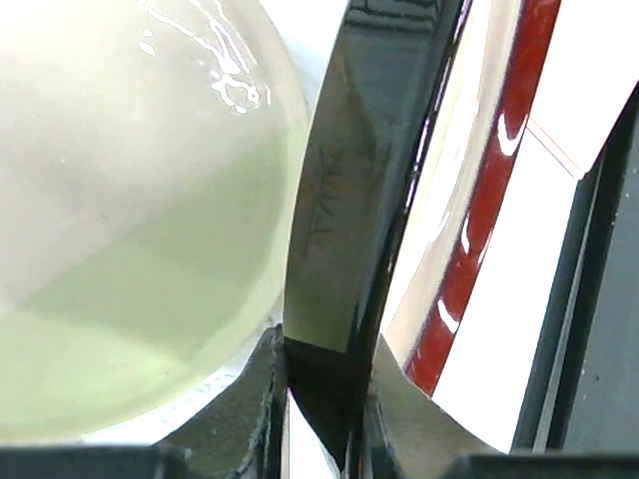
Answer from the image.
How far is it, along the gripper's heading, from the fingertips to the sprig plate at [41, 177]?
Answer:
78 mm
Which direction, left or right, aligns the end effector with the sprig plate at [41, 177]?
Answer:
left
